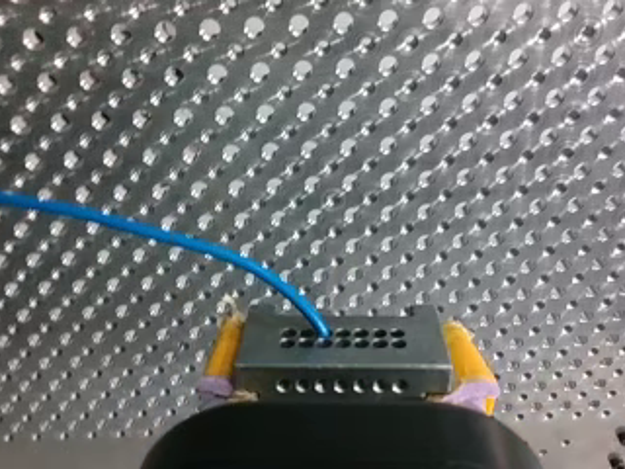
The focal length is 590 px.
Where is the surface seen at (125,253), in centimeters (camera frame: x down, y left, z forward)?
(1.1, 10.5, 33.6)

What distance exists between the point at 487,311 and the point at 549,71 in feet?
0.479

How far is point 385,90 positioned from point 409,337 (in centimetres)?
18.8

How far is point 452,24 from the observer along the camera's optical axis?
266 mm

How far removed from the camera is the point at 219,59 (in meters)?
0.277

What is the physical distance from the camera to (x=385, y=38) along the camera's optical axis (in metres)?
0.270

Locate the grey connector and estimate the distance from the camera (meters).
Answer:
[340,344], 0.118 meters

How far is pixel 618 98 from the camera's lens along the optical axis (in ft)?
0.924

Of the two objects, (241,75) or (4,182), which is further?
(4,182)

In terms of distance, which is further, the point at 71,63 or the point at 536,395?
the point at 536,395

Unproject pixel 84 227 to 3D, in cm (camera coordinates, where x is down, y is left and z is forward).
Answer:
(-0.4, 12.4, 32.7)

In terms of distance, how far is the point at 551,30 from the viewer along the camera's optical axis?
266 mm

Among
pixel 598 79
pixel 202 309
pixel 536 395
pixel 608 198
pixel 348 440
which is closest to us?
pixel 348 440

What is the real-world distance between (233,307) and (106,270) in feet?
0.247

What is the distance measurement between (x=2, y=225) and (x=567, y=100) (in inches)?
11.83

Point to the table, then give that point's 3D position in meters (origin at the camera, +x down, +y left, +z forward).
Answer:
(524, 147), at (-0.044, -0.108, 0.296)

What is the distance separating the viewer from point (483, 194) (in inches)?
12.26

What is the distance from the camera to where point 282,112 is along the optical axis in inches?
11.42

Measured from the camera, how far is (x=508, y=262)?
1.094ft

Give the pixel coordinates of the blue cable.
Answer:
(116, 227)
